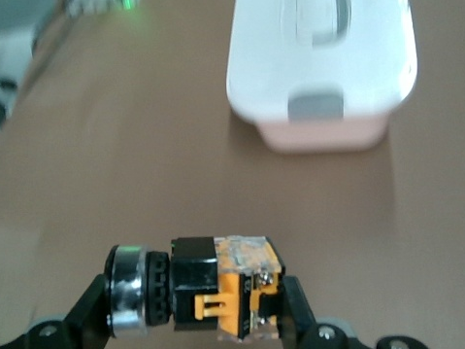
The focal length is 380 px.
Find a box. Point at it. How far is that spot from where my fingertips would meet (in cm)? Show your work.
Where the fingertips would meet: at (199, 293), depth ≈ 16.4 cm
Box: at (322, 52), depth ≈ 49.4 cm
Forward = object depth - fingertip depth = 49.4 - 16.4 = 33.0 cm
Right of the fingertips ≈ 14.0 cm
Down from the fingertips ≈ -19.7 cm
Straight-line distance = √(forward² + right² + down²) = √(33.0² + 14.0² + (-19.7)²) = 40.9 cm
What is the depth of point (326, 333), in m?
0.110
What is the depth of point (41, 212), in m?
0.699
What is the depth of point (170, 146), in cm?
68.6
